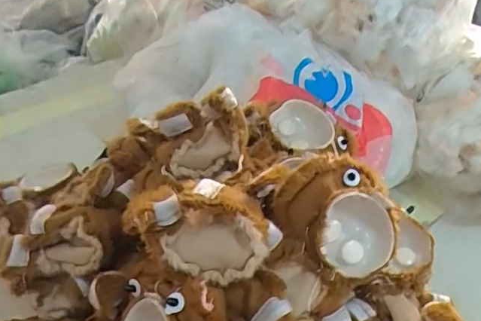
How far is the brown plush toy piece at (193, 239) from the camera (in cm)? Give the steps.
Endpoints: (129, 200), (275, 247)
Physical size: about 9.5 cm
Apparent size = sqrt((275 - 129)^2 + (247 - 200)^2) = 153 px
Focal length: about 500 px
Depth = focal length * physical size / apparent size = 500 * 9.5 / 153 = 31.0 cm
